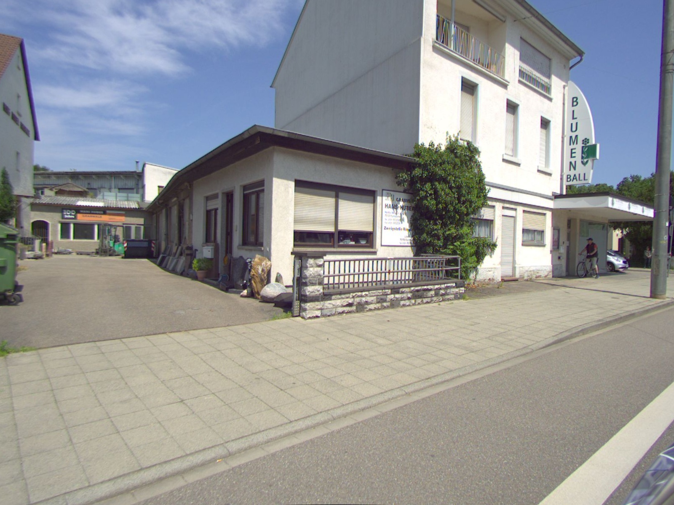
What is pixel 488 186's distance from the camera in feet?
47.5

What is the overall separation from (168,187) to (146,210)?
16690 millimetres

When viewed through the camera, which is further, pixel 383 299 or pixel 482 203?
pixel 482 203

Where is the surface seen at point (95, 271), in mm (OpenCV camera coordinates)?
(-8418, 640, 14587)

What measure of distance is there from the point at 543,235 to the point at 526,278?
2.62m

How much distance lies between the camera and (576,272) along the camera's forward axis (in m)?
20.5

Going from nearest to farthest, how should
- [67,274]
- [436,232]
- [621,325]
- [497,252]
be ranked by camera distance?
[621,325] → [436,232] → [67,274] → [497,252]

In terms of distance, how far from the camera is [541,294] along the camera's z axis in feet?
39.8

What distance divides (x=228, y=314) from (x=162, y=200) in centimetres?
1740

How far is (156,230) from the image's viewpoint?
29527 mm

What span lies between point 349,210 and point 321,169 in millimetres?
1353

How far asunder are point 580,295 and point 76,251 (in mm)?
31460

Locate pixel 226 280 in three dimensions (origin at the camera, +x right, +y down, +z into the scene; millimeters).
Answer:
(-2753, 665, 10389)

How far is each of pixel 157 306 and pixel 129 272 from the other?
318 inches

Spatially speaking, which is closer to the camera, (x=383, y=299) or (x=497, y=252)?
(x=383, y=299)

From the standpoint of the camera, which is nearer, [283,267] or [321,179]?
[283,267]

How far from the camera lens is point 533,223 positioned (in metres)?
17.2

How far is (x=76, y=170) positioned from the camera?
39.5 metres

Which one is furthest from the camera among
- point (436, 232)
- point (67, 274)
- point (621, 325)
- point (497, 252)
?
point (497, 252)

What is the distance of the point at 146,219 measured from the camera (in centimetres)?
3266

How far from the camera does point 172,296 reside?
8.95m

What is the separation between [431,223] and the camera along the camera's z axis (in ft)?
39.4

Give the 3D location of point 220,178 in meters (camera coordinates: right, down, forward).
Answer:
(-3.44, -2.11, 12.32)
